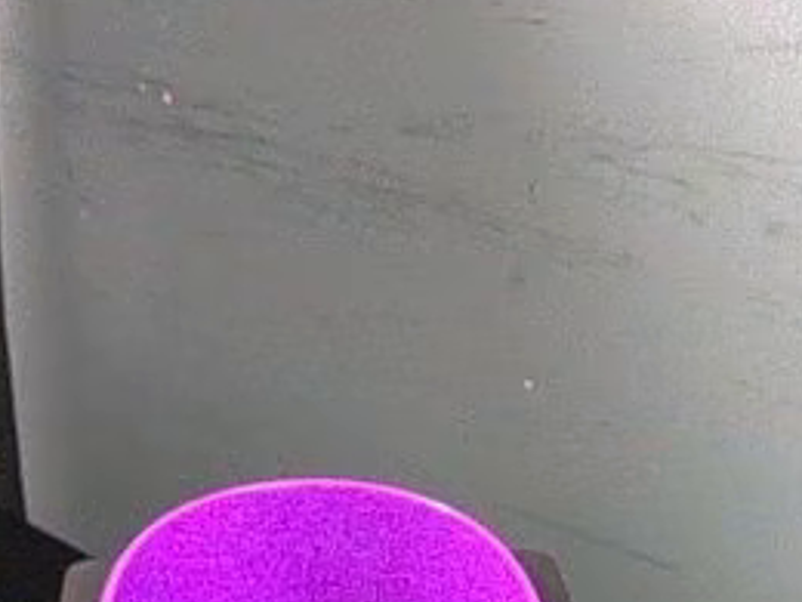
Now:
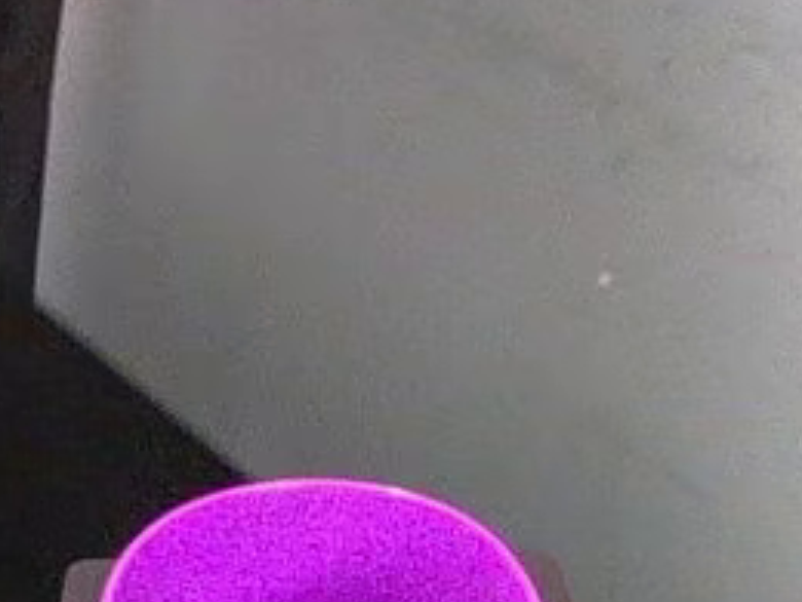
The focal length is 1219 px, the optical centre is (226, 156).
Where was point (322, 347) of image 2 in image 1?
hidden
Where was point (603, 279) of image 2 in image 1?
[527, 385]
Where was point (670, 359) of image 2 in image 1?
[605, 446]
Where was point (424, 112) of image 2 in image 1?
[340, 272]
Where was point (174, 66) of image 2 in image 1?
[112, 276]
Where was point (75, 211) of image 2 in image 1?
[50, 429]
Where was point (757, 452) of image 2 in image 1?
[700, 513]
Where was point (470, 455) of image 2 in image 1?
hidden
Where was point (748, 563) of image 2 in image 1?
out of view
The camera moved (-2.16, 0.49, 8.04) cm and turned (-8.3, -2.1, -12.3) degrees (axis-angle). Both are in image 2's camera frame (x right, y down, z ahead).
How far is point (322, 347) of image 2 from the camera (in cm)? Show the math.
Match in image 1: hidden, so can't triangulate
Depth by eye ≈ 87.5 cm
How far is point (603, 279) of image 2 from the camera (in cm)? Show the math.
Match in image 1: (527, 385)
Lens distortion: small
Without the rotation = (527, 385) rotated by (8.3, 2.1, 12.3) degrees = (531, 271)
Parallax in x = 531 - 603 = -72 px
Pixels from centre = 531 - 226 = 305 px
Depth = (focal length · move right - pixels from centre · move ahead) / parallax = (1219 · (-2.16) - 305 · 8.04) / (-72) = (-2633.04 - 2452.2) / (-72) = -5085.24 / (-72) = 70.6 cm
